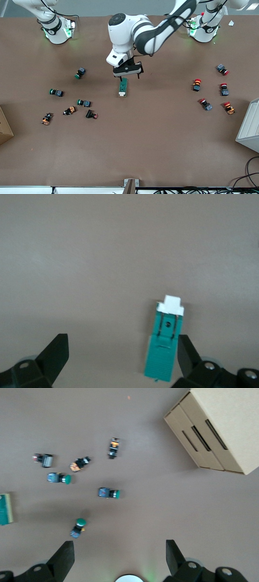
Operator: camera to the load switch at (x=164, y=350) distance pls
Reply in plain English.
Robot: 29.5 cm, roughly.
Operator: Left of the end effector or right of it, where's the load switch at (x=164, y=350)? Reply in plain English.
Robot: Confirmed: right.
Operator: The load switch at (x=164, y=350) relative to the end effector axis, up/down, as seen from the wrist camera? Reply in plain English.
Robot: 6.9 cm down relative to the gripper axis.
